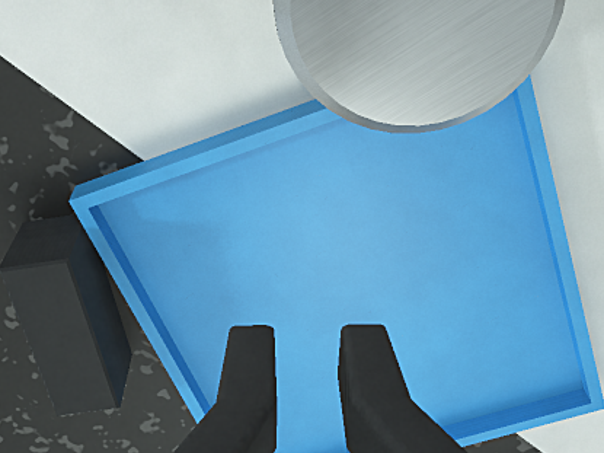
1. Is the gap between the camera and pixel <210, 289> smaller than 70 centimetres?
yes
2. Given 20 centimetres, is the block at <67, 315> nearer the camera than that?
no
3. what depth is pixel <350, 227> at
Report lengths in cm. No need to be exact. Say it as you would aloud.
thirty-five centimetres
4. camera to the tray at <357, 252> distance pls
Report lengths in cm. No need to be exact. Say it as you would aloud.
thirty-six centimetres
